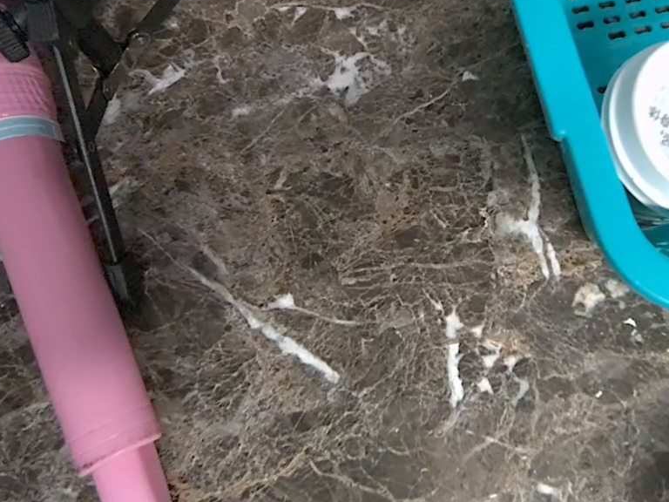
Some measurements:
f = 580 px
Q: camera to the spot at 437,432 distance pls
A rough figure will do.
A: 10 in from the camera.
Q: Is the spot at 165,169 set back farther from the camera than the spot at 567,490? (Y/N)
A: Y.
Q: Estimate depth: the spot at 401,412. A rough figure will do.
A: I'd estimate 11 in.
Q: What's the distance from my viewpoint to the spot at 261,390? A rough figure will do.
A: It's roughly 11 in from the lens.
